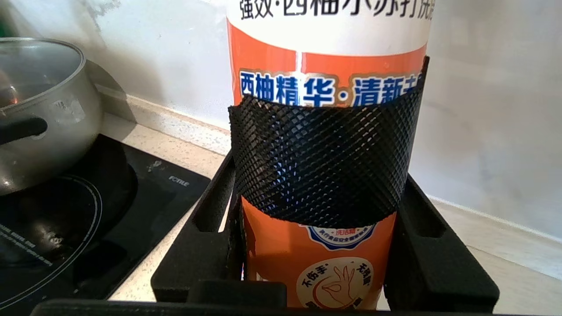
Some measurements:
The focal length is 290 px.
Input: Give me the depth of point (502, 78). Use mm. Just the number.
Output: 243
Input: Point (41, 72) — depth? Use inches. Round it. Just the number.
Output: 18
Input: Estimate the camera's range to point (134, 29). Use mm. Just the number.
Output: 391
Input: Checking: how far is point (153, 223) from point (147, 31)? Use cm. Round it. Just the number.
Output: 26
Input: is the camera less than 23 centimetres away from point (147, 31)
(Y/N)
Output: N
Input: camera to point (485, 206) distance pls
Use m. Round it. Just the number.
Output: 0.32
